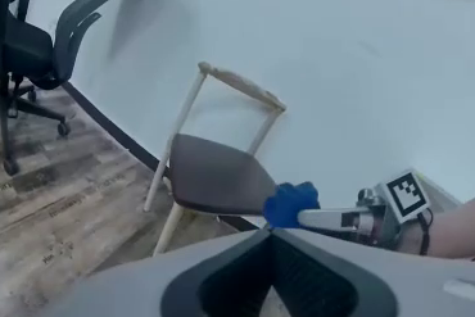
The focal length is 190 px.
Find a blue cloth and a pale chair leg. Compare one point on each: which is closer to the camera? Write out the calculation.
Blue cloth: pixel (280, 209), depth ≈ 28.0 cm
Pale chair leg: pixel (175, 216), depth ≈ 44.0 cm
Comparison: 28.0 < 44.0
Closer: blue cloth
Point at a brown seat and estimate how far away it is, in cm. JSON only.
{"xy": [217, 180], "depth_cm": 54.9}
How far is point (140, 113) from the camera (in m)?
0.95
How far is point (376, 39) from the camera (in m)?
0.70
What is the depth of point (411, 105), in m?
0.73
